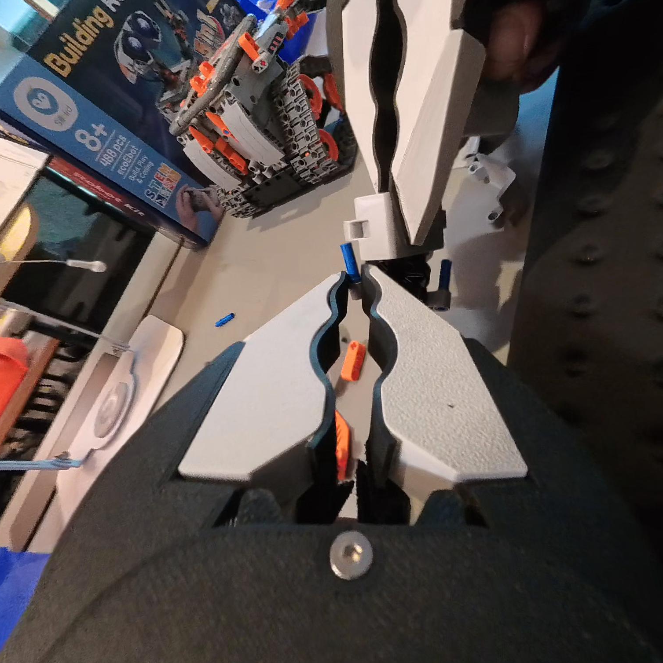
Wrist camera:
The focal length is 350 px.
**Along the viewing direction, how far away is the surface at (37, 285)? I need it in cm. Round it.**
Around 128 centimetres

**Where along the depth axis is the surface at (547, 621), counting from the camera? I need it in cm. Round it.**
Around 4 centimetres

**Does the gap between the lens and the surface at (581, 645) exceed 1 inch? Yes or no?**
Yes

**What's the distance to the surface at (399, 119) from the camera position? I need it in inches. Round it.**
Around 5 inches

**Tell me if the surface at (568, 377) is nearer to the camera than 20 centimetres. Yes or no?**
Yes

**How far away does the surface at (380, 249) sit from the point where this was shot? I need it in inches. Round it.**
Around 5 inches

